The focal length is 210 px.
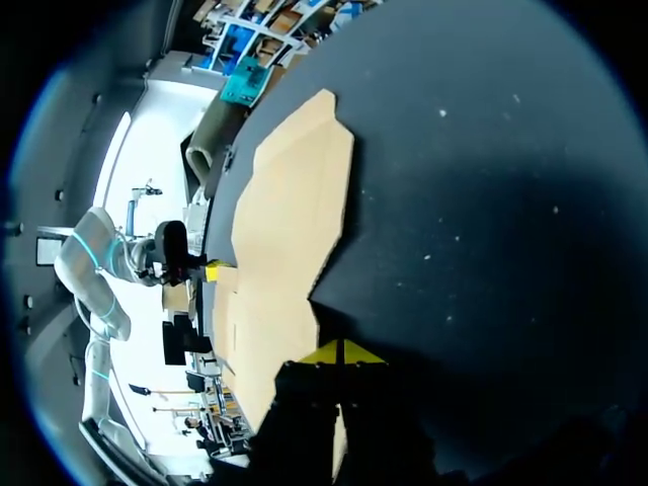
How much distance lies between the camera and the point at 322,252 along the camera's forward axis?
12.5 centimetres

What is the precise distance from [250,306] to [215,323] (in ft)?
0.553

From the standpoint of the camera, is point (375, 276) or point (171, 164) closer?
point (375, 276)

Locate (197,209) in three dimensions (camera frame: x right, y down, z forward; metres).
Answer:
(-1.051, -0.378, 1.309)

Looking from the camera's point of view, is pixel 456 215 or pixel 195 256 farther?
pixel 195 256

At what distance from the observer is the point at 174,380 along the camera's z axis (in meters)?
2.089

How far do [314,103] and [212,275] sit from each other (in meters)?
0.278

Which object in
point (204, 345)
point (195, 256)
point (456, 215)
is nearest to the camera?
point (456, 215)

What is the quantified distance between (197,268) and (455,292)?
0.352m

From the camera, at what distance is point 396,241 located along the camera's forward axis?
9.2 cm

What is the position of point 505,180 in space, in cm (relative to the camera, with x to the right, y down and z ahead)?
(6.1, -2.9, 5.5)

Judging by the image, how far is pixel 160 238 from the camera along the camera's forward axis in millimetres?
261

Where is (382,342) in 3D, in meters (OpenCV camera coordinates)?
(0.020, 0.038, 0.091)

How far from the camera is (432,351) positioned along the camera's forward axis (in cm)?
7.2

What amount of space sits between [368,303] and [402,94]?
0.121m

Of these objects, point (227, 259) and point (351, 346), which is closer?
point (351, 346)

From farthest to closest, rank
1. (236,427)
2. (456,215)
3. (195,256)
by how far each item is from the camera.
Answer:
(236,427) > (195,256) > (456,215)

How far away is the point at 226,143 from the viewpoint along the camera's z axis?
158.1 cm

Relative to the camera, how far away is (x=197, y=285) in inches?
46.66

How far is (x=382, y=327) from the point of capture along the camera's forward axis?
0.092m

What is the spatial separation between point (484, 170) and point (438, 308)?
5.7cm

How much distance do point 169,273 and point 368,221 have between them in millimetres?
337

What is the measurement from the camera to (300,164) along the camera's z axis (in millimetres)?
170
